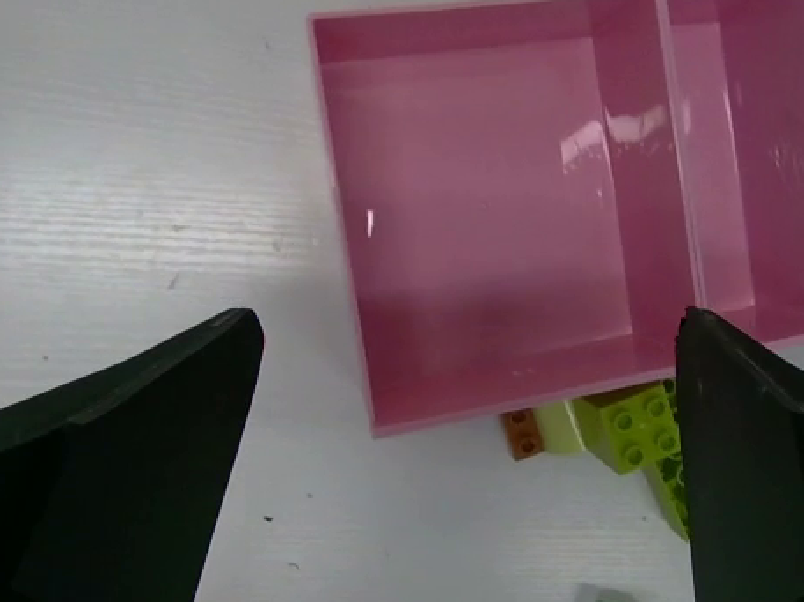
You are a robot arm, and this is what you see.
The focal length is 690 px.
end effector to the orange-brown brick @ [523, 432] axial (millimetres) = 69
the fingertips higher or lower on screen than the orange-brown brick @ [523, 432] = higher
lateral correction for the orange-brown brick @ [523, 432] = right
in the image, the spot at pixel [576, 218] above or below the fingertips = above
